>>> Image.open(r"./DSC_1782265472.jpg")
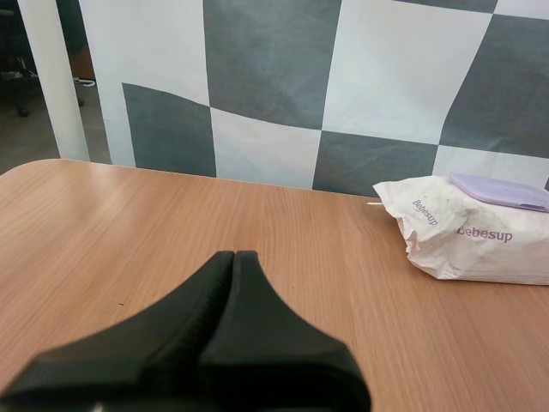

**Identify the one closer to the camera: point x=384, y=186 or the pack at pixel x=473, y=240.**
The closer one is the pack at pixel x=473, y=240.

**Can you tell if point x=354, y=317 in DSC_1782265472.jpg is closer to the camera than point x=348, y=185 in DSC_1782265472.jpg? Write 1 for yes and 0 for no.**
1

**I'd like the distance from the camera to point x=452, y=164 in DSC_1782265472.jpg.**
Depth: 44.3 cm.

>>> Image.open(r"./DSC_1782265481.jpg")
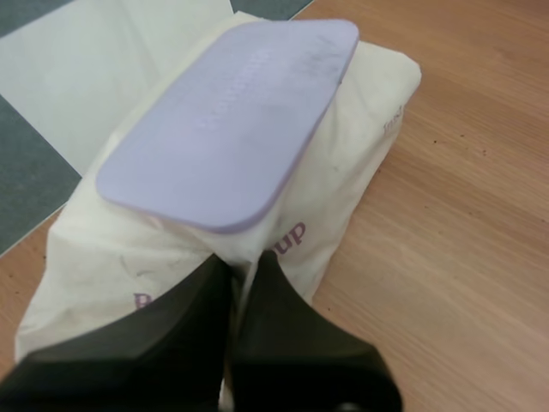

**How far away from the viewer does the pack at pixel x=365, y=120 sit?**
It's roughly 15.2 cm from the lens.

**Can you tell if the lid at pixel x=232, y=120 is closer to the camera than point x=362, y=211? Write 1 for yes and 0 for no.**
1

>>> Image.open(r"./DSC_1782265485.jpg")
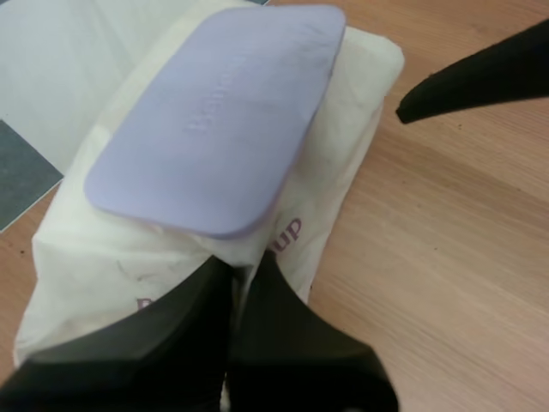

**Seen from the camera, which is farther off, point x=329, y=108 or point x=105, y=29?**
It's point x=105, y=29.

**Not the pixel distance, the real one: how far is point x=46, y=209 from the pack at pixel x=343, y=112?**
Best guess: 17.3 cm.

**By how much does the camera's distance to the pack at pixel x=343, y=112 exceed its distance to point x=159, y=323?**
Close to 7.7 cm.

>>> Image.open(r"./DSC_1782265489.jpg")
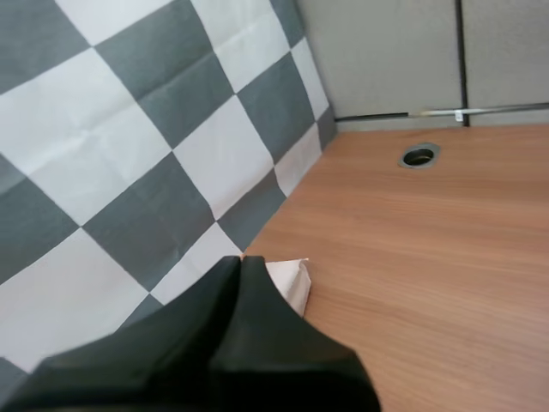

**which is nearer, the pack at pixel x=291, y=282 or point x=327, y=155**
The closer one is the pack at pixel x=291, y=282.

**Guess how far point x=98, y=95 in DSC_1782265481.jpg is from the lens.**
Around 19.1 cm.

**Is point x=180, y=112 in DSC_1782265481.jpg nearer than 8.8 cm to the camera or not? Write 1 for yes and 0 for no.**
0

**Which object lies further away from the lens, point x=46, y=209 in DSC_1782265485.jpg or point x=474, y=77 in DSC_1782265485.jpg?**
The more distant is point x=46, y=209 in DSC_1782265485.jpg.

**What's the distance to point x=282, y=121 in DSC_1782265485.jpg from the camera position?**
The depth is 12.0 cm.

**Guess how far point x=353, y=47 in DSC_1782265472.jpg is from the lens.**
39.2 cm from the camera.

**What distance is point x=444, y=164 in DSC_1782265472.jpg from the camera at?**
That's 44.3 cm.

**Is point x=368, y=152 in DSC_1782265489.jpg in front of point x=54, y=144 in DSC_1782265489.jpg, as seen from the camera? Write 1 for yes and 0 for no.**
0

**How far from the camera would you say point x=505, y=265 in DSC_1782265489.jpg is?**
That's 40.2 cm.

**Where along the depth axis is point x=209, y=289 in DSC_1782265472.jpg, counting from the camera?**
Close to 9.7 cm.

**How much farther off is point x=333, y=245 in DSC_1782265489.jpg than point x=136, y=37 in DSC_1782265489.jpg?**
That's about 11.3 cm.

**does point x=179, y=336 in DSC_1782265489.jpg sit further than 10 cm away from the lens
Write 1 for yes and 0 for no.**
0

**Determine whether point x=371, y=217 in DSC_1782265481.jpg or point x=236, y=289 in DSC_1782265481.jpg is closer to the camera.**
It looks like point x=236, y=289 in DSC_1782265481.jpg is nearer.

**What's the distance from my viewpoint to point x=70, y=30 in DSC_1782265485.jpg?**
Its depth is about 17.9 cm.

